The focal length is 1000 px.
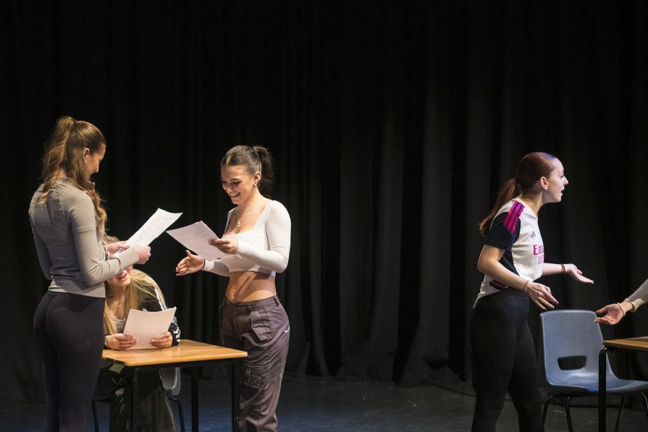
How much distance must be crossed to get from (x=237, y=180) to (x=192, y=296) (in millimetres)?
4043

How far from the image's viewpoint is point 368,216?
8.28 meters

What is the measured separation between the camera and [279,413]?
263 inches

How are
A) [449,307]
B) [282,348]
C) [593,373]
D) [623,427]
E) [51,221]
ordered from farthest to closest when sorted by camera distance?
1. [449,307]
2. [623,427]
3. [593,373]
4. [282,348]
5. [51,221]

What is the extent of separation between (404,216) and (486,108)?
1122mm

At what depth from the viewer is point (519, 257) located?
14.2 ft

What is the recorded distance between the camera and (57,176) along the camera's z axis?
12.6ft

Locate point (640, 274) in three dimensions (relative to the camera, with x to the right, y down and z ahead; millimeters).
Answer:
(2128, 398, 6908)

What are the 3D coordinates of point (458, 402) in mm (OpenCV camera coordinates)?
(952, 1324, 7149)

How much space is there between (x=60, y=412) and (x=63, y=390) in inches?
3.9

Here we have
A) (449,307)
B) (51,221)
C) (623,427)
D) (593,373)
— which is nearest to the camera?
(51,221)

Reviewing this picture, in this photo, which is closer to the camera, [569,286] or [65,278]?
[65,278]

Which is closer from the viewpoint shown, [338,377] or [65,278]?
[65,278]

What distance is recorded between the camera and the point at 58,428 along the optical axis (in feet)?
12.9

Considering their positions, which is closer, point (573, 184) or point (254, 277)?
point (254, 277)

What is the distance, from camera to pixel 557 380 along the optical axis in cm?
506

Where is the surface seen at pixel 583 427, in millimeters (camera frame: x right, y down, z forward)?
(1616, 1318, 6329)

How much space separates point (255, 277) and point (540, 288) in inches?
48.3

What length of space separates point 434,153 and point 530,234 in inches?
138

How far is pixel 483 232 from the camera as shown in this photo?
448 centimetres

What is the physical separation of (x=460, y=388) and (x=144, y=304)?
11.2ft

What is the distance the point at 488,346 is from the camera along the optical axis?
4312 millimetres

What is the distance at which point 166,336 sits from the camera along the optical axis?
4399mm
